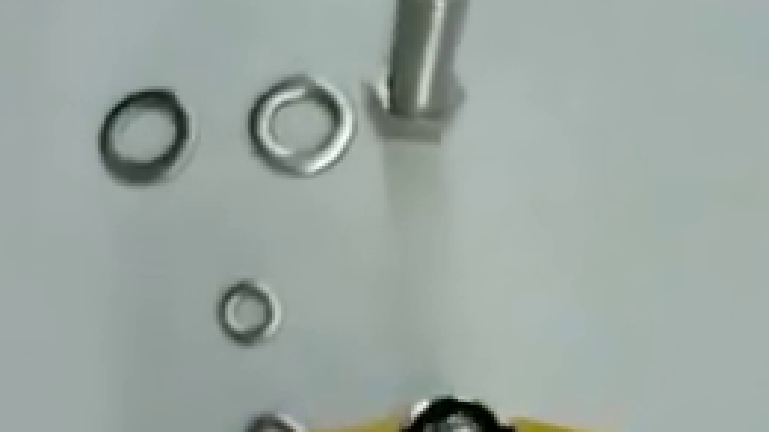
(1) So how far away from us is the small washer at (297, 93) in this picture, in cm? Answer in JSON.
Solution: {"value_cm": 21.5}
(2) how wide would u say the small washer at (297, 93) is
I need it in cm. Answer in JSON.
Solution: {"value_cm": 3.5}
